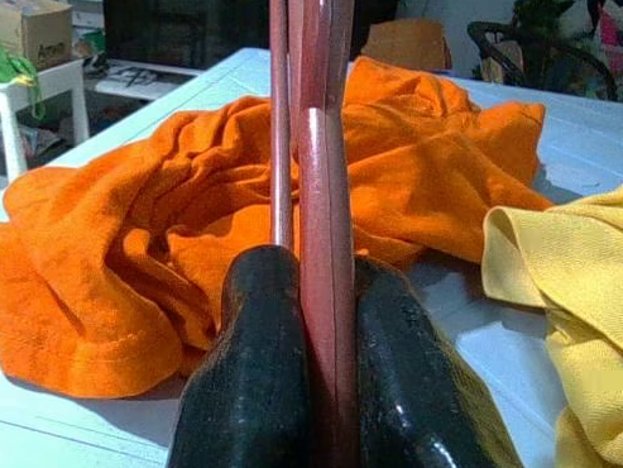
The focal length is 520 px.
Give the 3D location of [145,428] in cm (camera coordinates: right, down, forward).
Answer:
(-5.4, 6.3, 16.4)

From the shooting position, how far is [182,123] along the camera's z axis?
0.248 m

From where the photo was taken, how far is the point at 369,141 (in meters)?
0.268

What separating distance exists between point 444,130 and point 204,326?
0.192 m

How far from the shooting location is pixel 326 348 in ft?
0.224

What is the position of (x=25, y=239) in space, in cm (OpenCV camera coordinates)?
(-10.3, 0.2, 18.1)

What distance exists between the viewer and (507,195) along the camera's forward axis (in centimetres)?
29.8

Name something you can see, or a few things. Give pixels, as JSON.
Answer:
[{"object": "hanger", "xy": [311, 110]}]

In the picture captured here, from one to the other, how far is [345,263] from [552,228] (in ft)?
0.665

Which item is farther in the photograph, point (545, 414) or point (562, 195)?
point (562, 195)

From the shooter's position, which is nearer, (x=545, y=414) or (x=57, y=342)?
(x=57, y=342)

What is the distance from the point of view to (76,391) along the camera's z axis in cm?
16.5

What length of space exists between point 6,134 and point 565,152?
5.395ft

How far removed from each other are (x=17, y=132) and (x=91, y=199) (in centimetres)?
171.2

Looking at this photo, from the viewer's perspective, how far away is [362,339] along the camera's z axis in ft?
0.225

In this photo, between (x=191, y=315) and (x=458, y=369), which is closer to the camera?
(x=458, y=369)

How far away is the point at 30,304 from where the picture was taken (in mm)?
182

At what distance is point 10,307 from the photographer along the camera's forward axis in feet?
0.588
